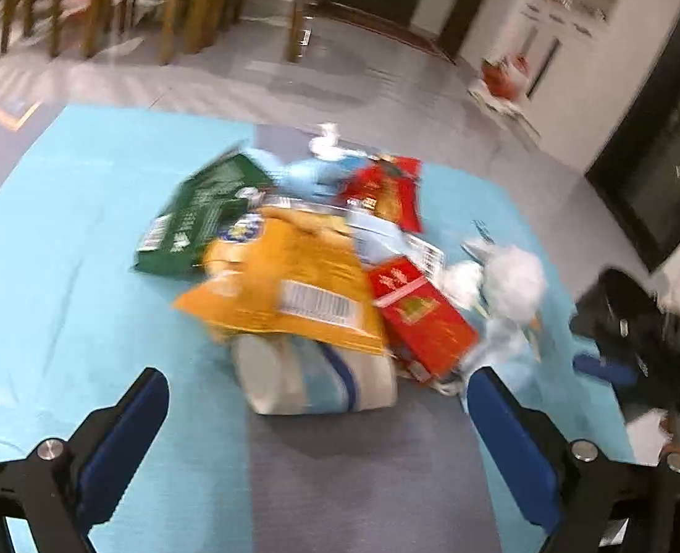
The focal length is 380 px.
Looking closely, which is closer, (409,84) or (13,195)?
(13,195)

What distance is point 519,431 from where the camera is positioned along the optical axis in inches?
3.20

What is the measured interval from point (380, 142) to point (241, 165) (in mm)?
1037

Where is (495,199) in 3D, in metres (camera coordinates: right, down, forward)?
(0.226, -0.110, 0.512)

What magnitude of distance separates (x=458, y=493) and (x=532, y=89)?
8.738 ft

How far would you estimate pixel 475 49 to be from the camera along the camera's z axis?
2.810 m

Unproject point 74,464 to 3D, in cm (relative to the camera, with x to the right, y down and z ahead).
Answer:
(-5.7, 4.2, 6.1)

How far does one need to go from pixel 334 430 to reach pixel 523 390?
0.185m

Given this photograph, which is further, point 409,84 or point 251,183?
point 409,84

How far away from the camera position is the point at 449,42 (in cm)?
333.0

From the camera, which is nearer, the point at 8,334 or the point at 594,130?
the point at 8,334

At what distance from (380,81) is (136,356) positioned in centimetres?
186.7

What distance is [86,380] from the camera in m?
0.192

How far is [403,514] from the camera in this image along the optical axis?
0.672ft

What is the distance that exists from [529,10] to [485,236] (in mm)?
2900

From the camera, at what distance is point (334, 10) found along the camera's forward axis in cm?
299.0

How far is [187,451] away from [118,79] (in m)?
1.307

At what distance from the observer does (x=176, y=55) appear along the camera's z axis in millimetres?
1252

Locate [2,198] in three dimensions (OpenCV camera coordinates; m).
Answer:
(-0.307, -0.070, 0.239)

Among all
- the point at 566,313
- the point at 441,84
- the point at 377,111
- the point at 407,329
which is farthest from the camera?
the point at 441,84

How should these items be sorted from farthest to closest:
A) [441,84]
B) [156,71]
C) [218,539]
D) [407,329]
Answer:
[441,84]
[156,71]
[407,329]
[218,539]

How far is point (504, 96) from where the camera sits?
7.485ft

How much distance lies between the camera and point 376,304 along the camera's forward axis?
245mm
